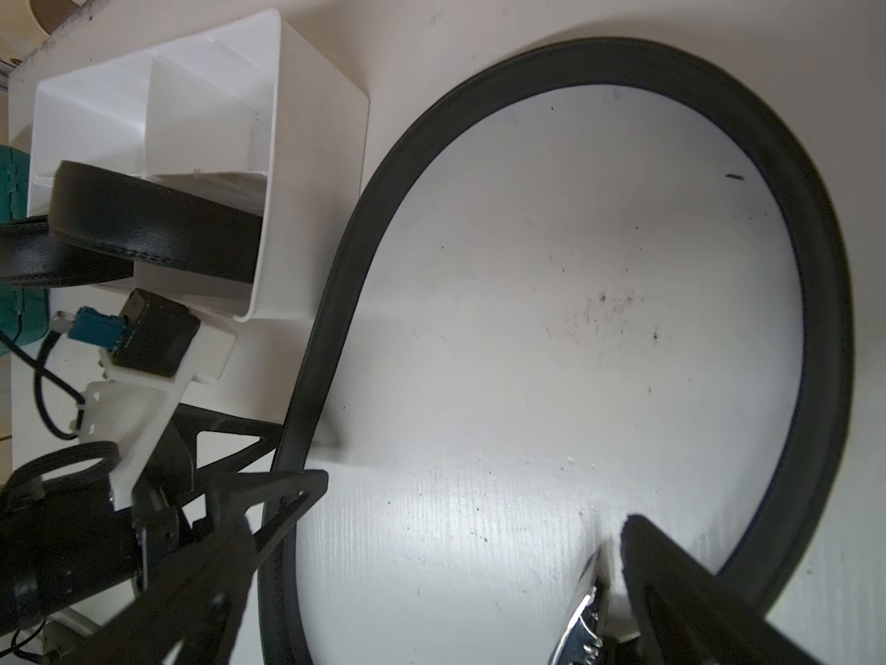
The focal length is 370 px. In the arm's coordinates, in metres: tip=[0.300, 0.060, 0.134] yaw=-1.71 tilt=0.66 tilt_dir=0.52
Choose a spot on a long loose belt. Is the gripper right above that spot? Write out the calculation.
Long loose belt: at (612, 54)
Where the gripper would land: (529, 433)
Gap right in the picture ≈ 0.045 m
Gap up in the picture ≈ 0.185 m
Picture right, in the arm's axes = (cos(yaw), sin(yaw)) = (cos(-1.71), sin(-1.71)) = (-0.139, -0.990)
Picture up, in the arm's axes = (-sin(yaw), cos(yaw)) = (0.990, -0.139)
Move = gap right × picture right + gap up × picture up = 0.045 × (-0.139, -0.990) + 0.185 × (0.990, -0.139) = (0.177, -0.070) m
New position = tip + move = (0.300, 0.060) + (0.177, -0.070) = (0.477, -0.010) m
Distance to move = √(0.177² + (-0.070)²) = 0.190 m
Lined up (within 0.02 m)? 0.190 ≥ 0.02, so no
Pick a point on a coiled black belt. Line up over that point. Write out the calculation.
Coiled black belt: at (152, 231)
Where the gripper would land: (529, 433)
Gap right in the picture ≈ -0.171 m
Gap up in the picture ≈ 0.100 m
Picture right, in the arm's axes = (cos(yaw), sin(yaw)) = (cos(-1.71), sin(-1.71)) = (-0.139, -0.990)
Picture up, in the arm's axes = (-sin(yaw), cos(yaw)) = (0.990, -0.139)
Move = gap right × picture right + gap up × picture up = -0.171 × (-0.139, -0.990) + 0.100 × (0.990, -0.139) = (0.123, 0.155) m
New position = tip + move = (0.300, 0.060) + (0.123, 0.155) = (0.423, 0.215) m
Distance to move = √(0.123² + 0.155²) = 0.198 m
Lined up before moving (within 0.02 m)? 0.198 ≥ 0.02, so no
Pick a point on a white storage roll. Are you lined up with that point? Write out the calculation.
White storage roll: at (318, 114)
Where the gripper would land: (529, 433)
Gap right in the picture ≈ -0.119 m
Gap up in the picture ≈ 0.178 m
Picture right, in the arm's axes = (cos(yaw), sin(yaw)) = (cos(-1.71), sin(-1.71)) = (-0.139, -0.990)
Picture up, in the arm's axes = (-sin(yaw), cos(yaw)) = (0.990, -0.139)
Move = gap right × picture right + gap up × picture up = -0.119 × (-0.139, -0.990) + 0.178 × (0.990, -0.139) = (0.193, 0.093) m
New position = tip + move = (0.300, 0.060) + (0.193, 0.093) = (0.493, 0.153) m
Distance to move = √(0.193² + 0.093²) = 0.214 m
Lined up (within 0.02 m)? 0.214 ≥ 0.02, so no
